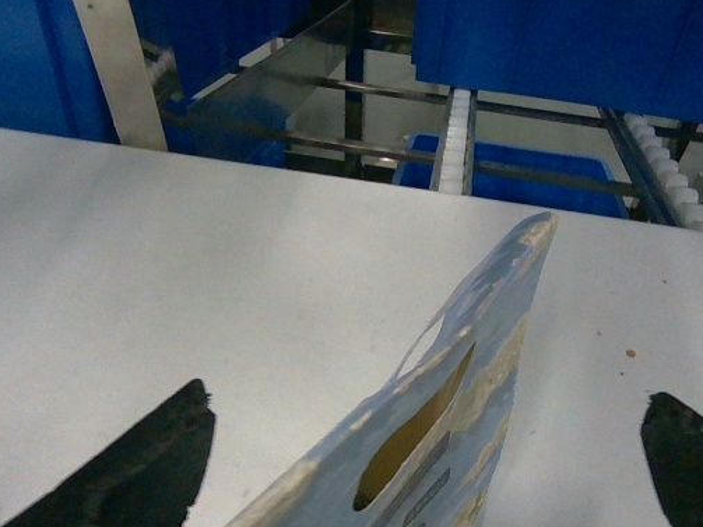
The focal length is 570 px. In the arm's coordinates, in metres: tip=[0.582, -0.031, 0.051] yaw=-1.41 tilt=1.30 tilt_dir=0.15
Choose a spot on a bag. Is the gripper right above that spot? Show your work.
Bag: at (438, 485)
Where the gripper would land: (415, 472)
Gap right in the picture: about 0.008 m
Gap up in the picture: about 0.008 m, after correcting for the viewing angle (in raw pixels, the point is below the landing spot)
Picture right, in the arm's axes = (cos(yaw), sin(yaw)) = (cos(-1.41), sin(-1.41)) = (0.160, -0.987)
Picture up, in the arm's axes = (-sin(yaw), cos(yaw)) = (0.987, 0.160)
Move = gap right * picture right + gap up * picture up = 0.008 * (0.160, -0.987) + 0.008 * (0.987, 0.160) = (0.009, -0.007) m
Goal = tip + move = (0.582, -0.031) + (0.009, -0.007) = (0.591, -0.038) m
Distance to move = sqrt(0.009^2 + (-0.007)^2) = 0.011 m
Lined up (within 0.02 m)? 0.011 < 0.02, so yes
